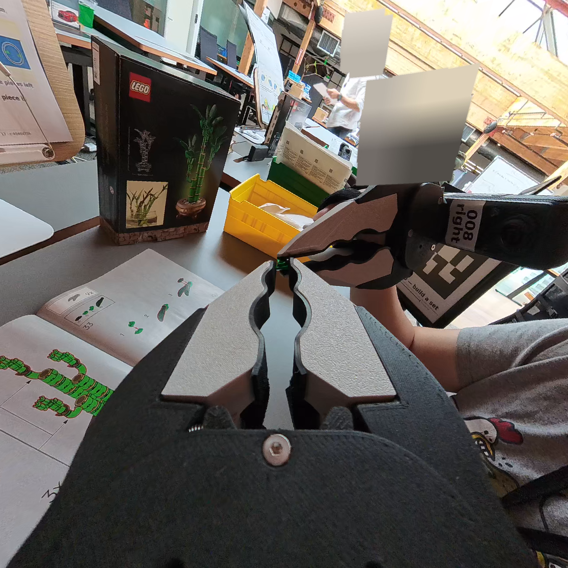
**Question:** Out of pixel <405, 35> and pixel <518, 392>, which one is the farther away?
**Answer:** pixel <405, 35>

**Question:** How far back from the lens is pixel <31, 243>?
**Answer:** 0.342 meters

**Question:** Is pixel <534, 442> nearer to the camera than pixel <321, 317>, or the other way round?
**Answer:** pixel <321, 317>

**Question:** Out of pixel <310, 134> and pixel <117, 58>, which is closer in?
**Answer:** pixel <117, 58>

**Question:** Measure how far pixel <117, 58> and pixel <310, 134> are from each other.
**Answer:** 1.802 meters

